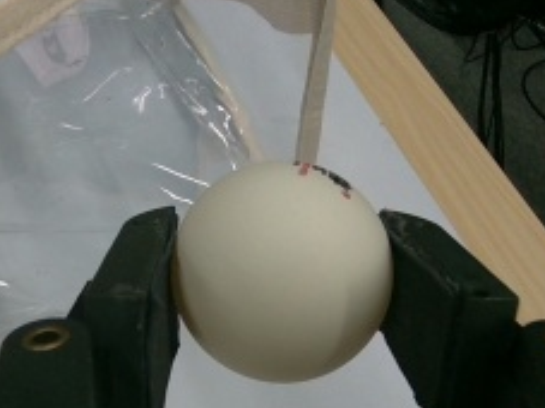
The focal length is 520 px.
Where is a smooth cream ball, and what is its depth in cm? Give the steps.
Location: (282, 250)
Edge pixels: (176, 272), (392, 272)
Span in the image = 392 - 176 = 216 px
Real span ≈ 3.5 cm
Distance = focal length × real span / span in the image = 520 × 3.5 / 216 = 8.4 cm
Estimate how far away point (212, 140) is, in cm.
35.0
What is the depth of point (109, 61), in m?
0.363
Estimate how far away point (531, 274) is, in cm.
38.0
